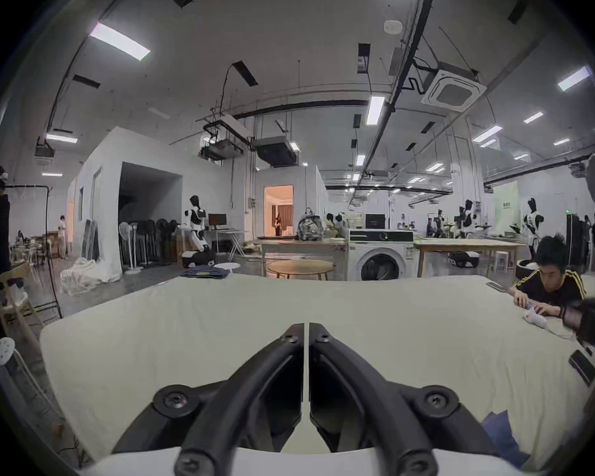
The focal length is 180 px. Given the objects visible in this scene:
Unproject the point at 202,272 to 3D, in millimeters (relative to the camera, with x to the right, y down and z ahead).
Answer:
(-577, 203, 1012)

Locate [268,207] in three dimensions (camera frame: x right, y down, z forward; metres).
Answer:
(-1.146, -1.217, 7.128)

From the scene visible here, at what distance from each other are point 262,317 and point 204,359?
0.271 m

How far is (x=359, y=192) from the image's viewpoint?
806.4 centimetres

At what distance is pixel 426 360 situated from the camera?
313mm

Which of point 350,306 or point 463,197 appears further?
point 463,197

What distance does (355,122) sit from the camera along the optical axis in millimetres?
6338

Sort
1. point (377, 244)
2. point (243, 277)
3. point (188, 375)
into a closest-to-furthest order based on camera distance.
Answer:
point (188, 375), point (243, 277), point (377, 244)

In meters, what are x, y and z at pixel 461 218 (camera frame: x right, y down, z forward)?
(3.985, -0.505, 3.301)

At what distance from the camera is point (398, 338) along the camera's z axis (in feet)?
1.426

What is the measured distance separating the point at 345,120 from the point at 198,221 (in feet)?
21.454

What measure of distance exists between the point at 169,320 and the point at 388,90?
5.420 m

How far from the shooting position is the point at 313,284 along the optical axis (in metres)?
0.971

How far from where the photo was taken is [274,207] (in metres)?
7.264

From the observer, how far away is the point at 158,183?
4564 millimetres

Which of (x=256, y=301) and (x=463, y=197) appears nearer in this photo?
(x=256, y=301)

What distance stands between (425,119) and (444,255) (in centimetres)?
528.3

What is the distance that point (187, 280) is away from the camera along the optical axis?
907 millimetres

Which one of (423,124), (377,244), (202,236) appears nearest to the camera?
(377,244)

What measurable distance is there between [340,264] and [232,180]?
5750 mm

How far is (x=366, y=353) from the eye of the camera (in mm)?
390

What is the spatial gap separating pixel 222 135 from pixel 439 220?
26.162ft

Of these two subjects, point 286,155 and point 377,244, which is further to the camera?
point 286,155
